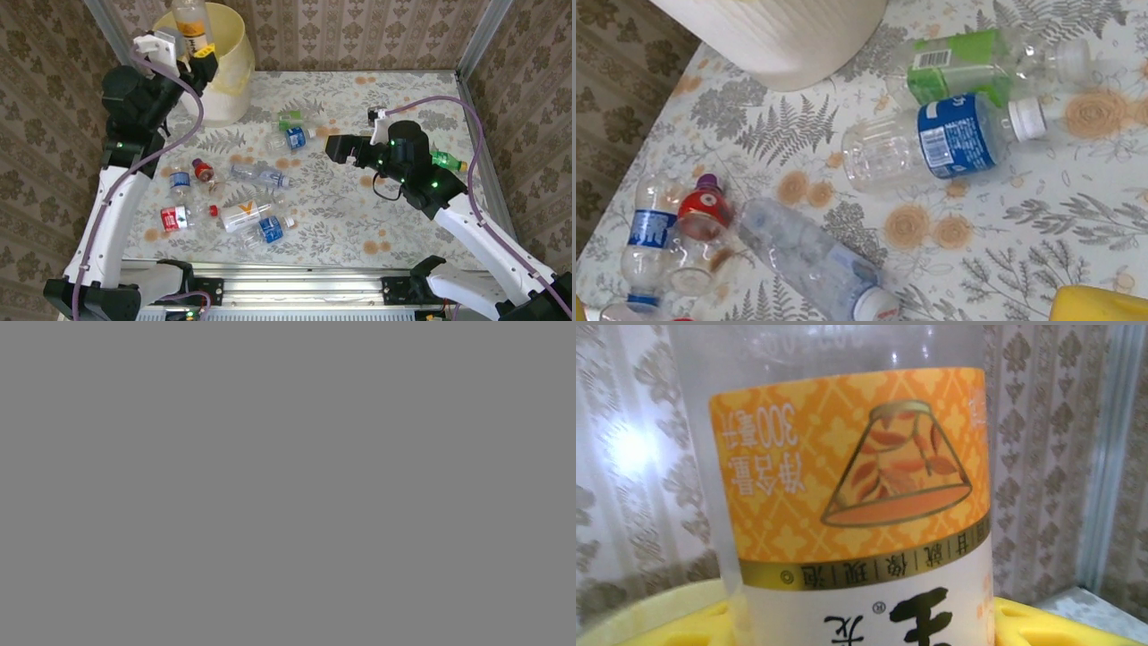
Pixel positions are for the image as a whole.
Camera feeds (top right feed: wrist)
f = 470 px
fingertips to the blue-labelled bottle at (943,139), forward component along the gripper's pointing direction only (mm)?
249 millimeters
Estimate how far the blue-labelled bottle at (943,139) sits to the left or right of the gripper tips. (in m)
0.100 meters to the right
